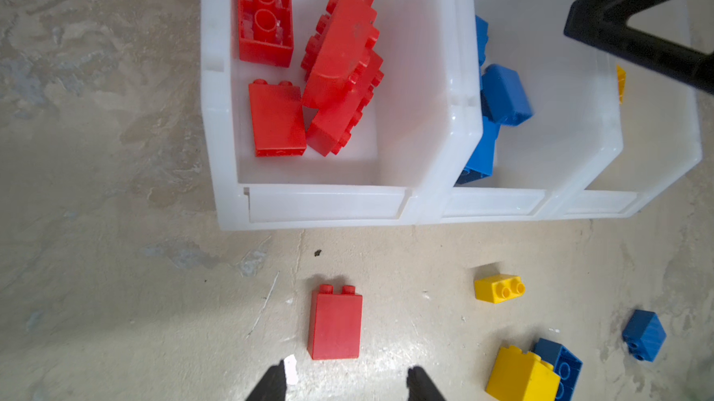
Going by the picture, should the yellow brick at 498,288 be shifted left or right to make it more off-centre?
right
If the small blue brick at 503,90 must end up exactly halfway across the photo, which way does it travel, right or left?
left
Should a hand pushing the small blue brick at 503,90 toward the gripper rest on its left side, camera's view?
no
